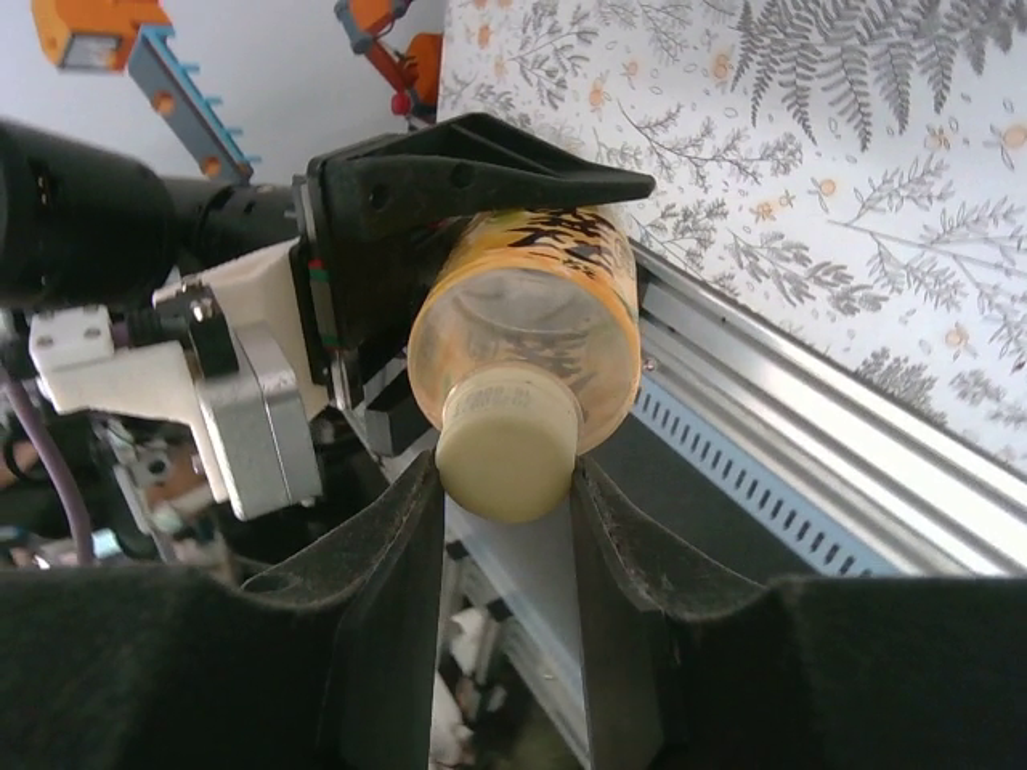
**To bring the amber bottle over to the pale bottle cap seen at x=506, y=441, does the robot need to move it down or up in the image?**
Down.

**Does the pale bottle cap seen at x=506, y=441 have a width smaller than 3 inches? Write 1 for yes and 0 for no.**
1

